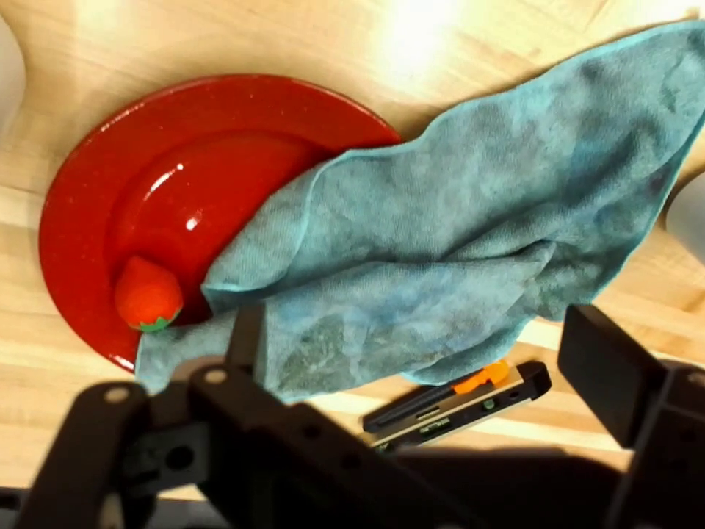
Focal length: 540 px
**Taking the point at (106,47) as the closer one, how much farther is the point at (0,476)?
1: 20.3 cm
2: 10.2 cm**
1

**quick q: the point at (362,154) farther from cam than the point at (183,250)?
1: No
2: Yes**
1

**The point at (2,355) further away than the point at (369,53)?
1: No
2: Yes**
2

**Please tell me the depth of the point at (579,200) as seen from the camera.
1: 23.3 cm
2: 37.8 cm**
2

